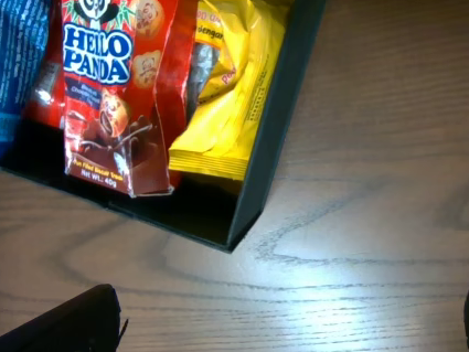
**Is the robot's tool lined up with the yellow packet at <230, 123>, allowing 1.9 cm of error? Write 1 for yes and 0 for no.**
0

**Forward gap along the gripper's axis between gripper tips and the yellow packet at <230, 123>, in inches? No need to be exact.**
5 in

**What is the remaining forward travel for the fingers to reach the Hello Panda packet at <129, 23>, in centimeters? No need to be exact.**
12 cm

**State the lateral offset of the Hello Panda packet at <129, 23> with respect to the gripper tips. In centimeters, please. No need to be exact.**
8 cm left

